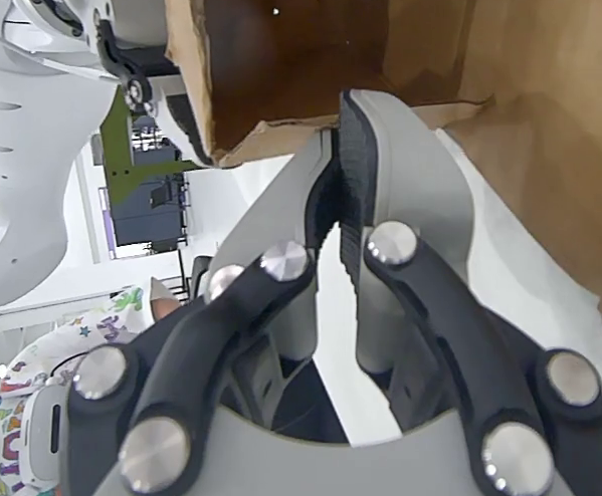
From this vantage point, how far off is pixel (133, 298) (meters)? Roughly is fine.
Roughly 0.96 meters.
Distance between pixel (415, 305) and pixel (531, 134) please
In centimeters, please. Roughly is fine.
Roughly 7 centimeters.
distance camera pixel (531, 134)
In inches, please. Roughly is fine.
Roughly 5 inches.
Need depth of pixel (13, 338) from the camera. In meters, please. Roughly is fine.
Roughly 5.11 meters.
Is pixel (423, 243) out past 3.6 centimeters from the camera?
Yep.
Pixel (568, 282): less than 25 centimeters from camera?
Yep.
